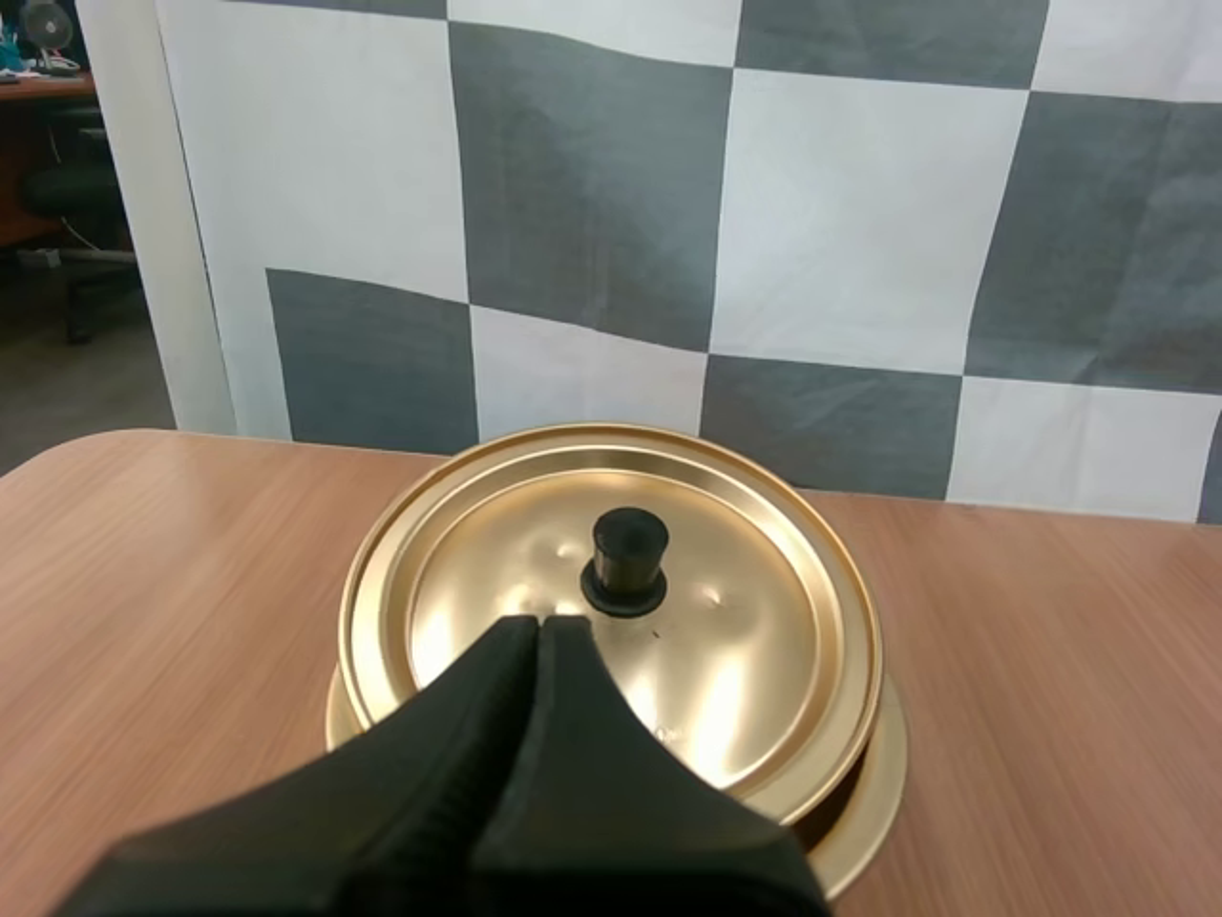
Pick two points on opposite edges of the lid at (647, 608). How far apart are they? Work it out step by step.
Actual span ≈ 16.5 cm
Endpoints: (363, 545), (881, 661)
Span in pixels = √((881 − 363)² + (661 − 545)²) = 531 px
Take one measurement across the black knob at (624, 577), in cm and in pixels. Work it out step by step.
Actual span ≈ 3.3 cm
Endpoints: (623, 616), (627, 507)
Span in pixels = √((627 − 623)² + (616 − 507)²) = 109 px
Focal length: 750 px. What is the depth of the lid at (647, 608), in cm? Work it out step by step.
Distance = focal length × actual span ÷ span in pixels = 750 × 16.5 ÷ 531 = 23.3 cm
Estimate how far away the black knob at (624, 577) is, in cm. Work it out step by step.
Distance = focal length × actual span ÷ span in pixels = 750 × 3.3 ÷ 109 = 22.7 cm
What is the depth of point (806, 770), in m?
0.193
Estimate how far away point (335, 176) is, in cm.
46.0
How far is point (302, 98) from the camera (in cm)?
44.2
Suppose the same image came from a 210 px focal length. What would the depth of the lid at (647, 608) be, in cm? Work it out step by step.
Distance = focal length × actual span ÷ span in pixels = 210 × 16.5 ÷ 531 = 6.5 cm
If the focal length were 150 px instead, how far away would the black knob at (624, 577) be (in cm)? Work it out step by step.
Distance = focal length × actual span ÷ span in pixels = 150 × 3.3 ÷ 109 = 4.5 cm
